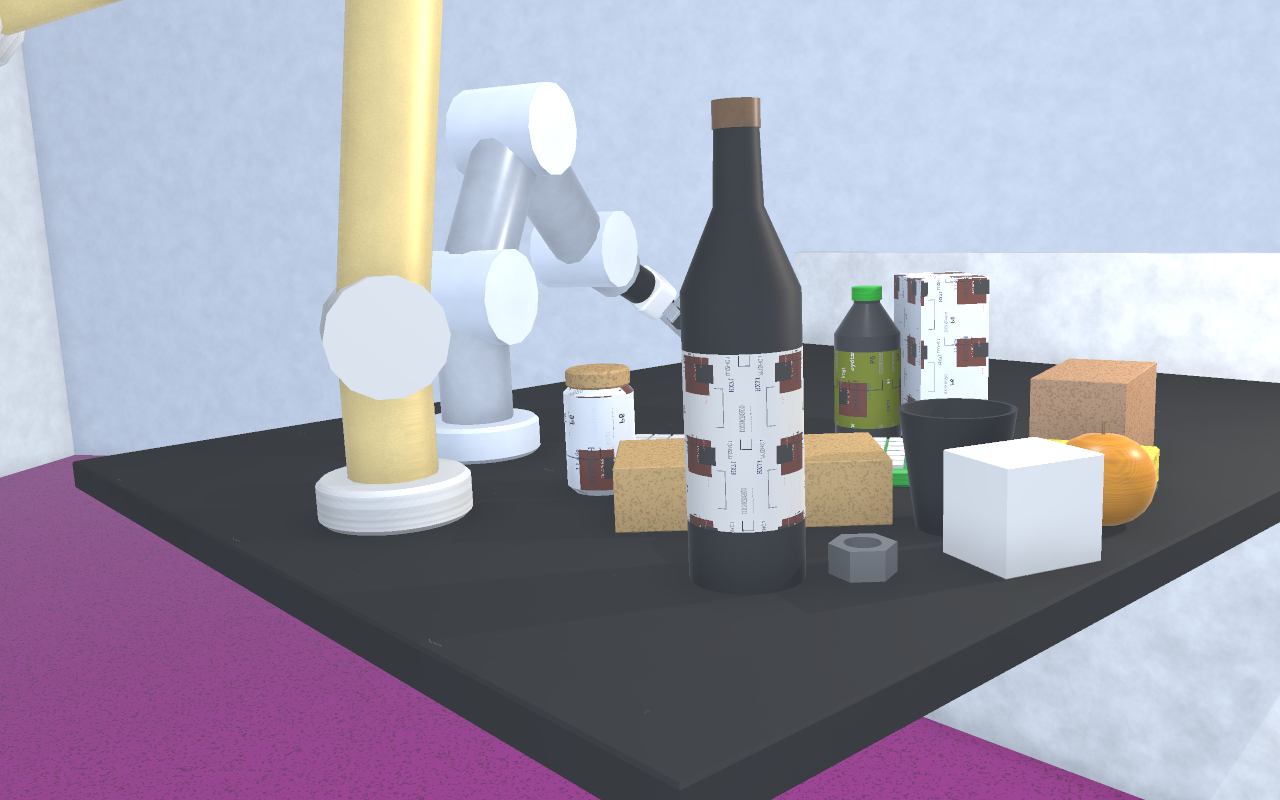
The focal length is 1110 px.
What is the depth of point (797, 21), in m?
3.346
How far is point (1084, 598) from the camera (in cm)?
68.0
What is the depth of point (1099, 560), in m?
0.721
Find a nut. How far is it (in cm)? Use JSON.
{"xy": [862, 557], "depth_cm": 69.7}
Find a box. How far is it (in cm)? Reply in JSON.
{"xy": [1023, 506], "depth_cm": 69.1}
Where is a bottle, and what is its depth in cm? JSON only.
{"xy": [867, 368], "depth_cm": 108.6}
